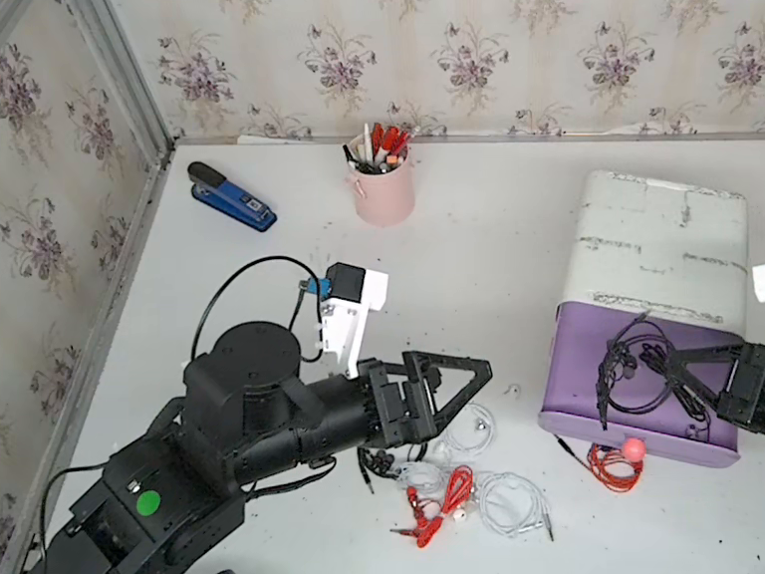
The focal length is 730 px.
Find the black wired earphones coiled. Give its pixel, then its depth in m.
(691, 414), 0.770 m
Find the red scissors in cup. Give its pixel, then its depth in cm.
(382, 141), 108.1 cm
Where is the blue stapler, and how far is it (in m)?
(226, 198), 1.109 m
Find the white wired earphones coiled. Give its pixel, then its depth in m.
(511, 503), 0.852 m
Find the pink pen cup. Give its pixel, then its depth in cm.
(381, 197), 105.6 cm
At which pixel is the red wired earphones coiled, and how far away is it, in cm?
(620, 468), 87.9 cm
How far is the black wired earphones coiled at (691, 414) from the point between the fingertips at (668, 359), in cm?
15.2
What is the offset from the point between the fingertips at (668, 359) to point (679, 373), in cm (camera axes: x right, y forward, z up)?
0.5, -1.7, -0.9
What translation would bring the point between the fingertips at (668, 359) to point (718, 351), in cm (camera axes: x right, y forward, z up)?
3.2, -3.8, 1.5
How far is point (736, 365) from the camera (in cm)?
59.7
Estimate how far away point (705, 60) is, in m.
1.165
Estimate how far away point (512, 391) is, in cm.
93.5
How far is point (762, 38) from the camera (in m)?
1.144
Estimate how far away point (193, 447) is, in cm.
50.0
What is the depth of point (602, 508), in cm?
85.3
